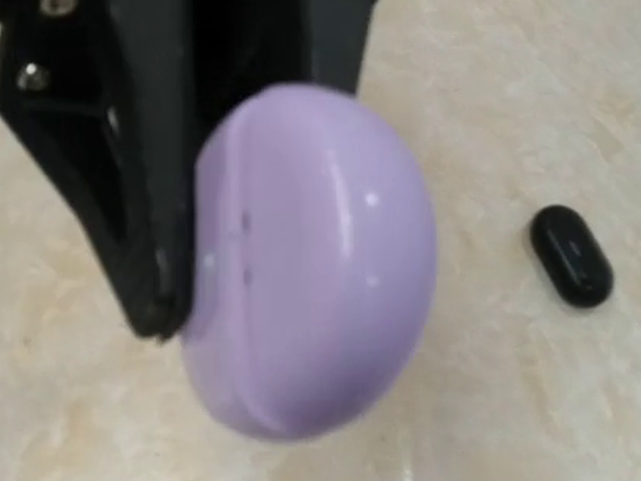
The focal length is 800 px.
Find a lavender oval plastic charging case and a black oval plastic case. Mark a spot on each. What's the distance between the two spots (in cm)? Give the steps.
Lavender oval plastic charging case: pixel (316, 241), depth ≈ 9.1 cm
Black oval plastic case: pixel (572, 257), depth ≈ 43.7 cm
Difference in the image plane ≈ 21.1 cm
Depth difference = 43.7 − 9.1 = 34.6 cm
Distance = √(difference in the image plane² + depth difference²) = √(21.1² + 34.6²) = 40.5 cm
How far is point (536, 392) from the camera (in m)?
0.405
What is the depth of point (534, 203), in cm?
48.6
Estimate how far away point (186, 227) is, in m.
0.115
